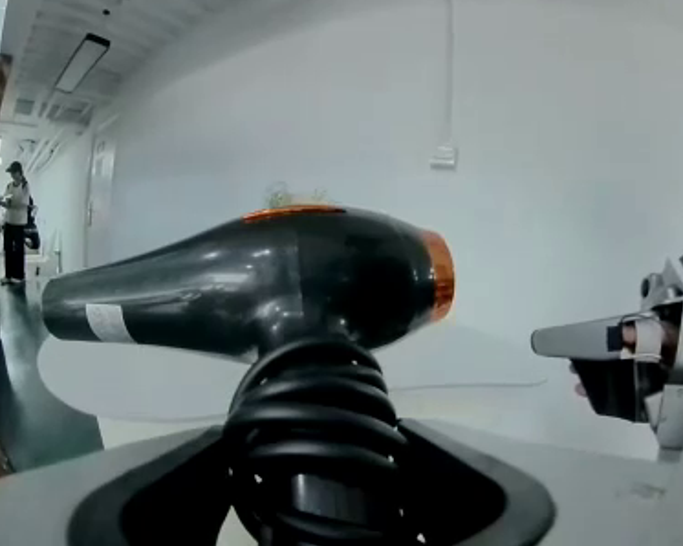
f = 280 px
i need the depth for point (178, 107)
Answer in a sentence. -> The camera is separated from point (178, 107) by 1.57 m.
what's the real distance point (273, 125) to point (240, 99)
Answer in a sentence. -> distance from point (273, 125) to point (240, 99) is roughly 0.33 m
In terms of distance to the camera, which is greater: point (202, 215) or point (348, 154)? Answer in a sentence. -> In terms of distance to the camera, between point (202, 215) and point (348, 154) the larger belongs to point (202, 215).
what depth is point (114, 149) at
Answer in a sentence. -> Along the camera's viewing axis, point (114, 149) is 2.11 m out.
How far away from the viewer does point (218, 189) sit? Answer in a sentence. -> The range from the camera to point (218, 189) is 1.42 m.
How far off is point (348, 154) from point (218, 189)? Answer in a sentence. -> Between point (218, 189) and point (348, 154), the distance is 0.79 m.
